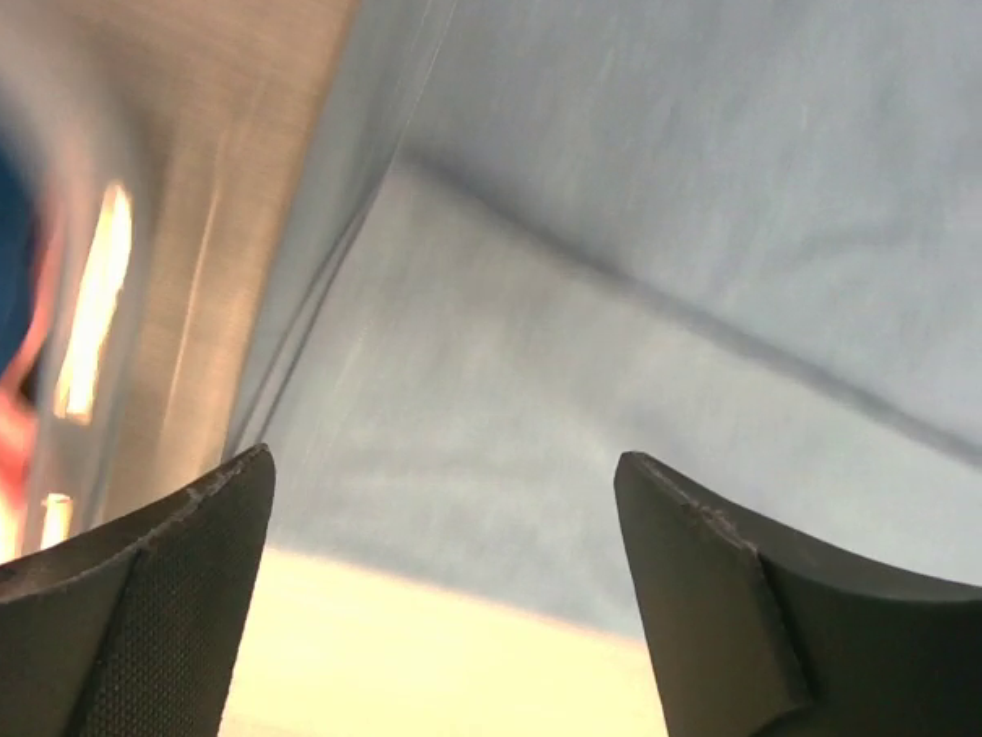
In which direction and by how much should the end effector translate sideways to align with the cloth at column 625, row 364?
From here, 58 millimetres to the right.
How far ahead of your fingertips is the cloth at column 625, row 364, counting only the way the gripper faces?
59 millimetres ahead.
